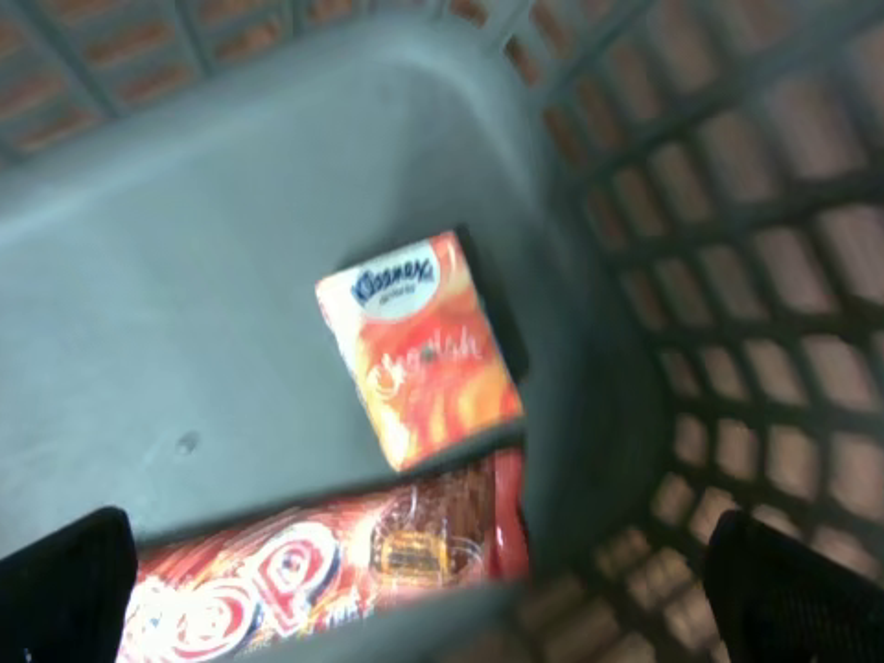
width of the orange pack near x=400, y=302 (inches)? 2.1
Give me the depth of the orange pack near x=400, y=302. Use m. 0.213
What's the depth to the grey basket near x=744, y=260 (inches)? 7.3
